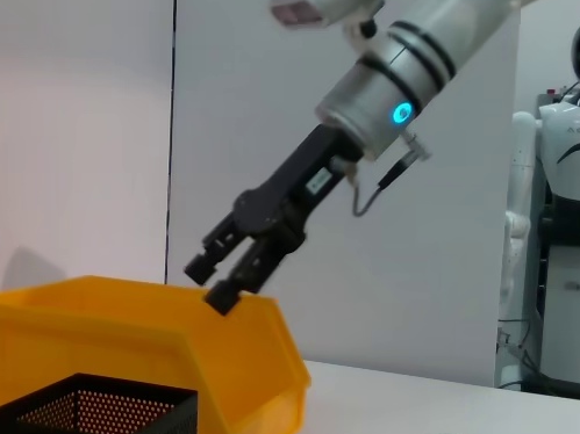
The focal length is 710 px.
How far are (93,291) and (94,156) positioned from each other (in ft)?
0.636

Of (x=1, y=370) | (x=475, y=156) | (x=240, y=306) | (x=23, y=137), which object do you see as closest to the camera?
(x=1, y=370)

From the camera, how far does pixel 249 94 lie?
85.6 centimetres

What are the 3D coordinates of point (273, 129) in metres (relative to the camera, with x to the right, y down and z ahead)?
(-0.020, -0.105, 0.849)

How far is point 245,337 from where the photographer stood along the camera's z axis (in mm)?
552

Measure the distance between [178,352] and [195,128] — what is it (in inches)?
19.33

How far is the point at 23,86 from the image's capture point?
2.097 ft

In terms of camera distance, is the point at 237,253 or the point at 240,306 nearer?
the point at 240,306

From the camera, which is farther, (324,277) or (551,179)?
(551,179)

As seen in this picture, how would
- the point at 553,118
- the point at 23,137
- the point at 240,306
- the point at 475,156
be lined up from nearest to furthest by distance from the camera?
the point at 240,306 < the point at 23,137 < the point at 475,156 < the point at 553,118

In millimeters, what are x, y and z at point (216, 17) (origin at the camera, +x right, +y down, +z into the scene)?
(-89, -242, 863)

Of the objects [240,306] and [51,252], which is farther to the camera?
[51,252]

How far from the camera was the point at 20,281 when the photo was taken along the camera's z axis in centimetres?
65.0

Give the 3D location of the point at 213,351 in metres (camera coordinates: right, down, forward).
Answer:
(-0.061, 0.108, 0.563)

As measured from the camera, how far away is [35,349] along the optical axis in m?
0.475

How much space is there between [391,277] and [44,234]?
15.11 inches

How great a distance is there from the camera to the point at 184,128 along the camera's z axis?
34.61 inches

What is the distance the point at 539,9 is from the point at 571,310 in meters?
1.104

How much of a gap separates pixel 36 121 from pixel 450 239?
0.454m

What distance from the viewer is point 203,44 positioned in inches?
34.22

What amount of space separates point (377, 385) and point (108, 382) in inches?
17.15

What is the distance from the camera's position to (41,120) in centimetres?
66.4

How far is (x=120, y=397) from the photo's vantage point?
14.19 inches
